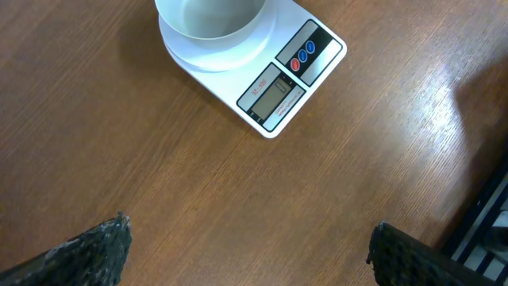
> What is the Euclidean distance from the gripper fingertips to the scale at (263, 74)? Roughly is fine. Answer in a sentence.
The scale at (263, 74) sits 24 cm from the gripper's fingertips.
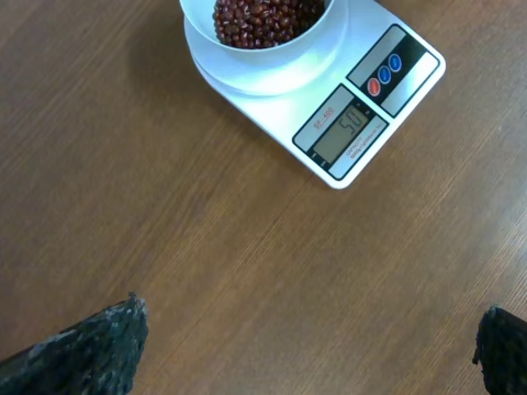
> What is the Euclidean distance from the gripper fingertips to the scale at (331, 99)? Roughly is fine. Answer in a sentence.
The scale at (331, 99) sits 25 cm from the gripper's fingertips.
